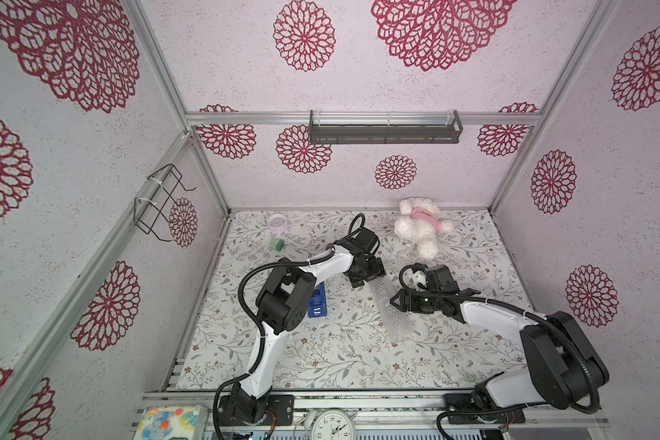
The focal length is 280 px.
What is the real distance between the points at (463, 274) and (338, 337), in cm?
50.9
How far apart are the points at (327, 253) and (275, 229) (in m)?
0.515
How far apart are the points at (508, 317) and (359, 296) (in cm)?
51.7
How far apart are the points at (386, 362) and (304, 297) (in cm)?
42.4
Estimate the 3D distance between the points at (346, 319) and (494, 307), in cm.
47.7
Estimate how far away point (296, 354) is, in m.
0.852
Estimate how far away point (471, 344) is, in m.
0.871
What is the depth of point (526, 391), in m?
0.538
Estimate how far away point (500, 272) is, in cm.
103.7
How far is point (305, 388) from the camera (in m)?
0.798
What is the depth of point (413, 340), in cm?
87.5
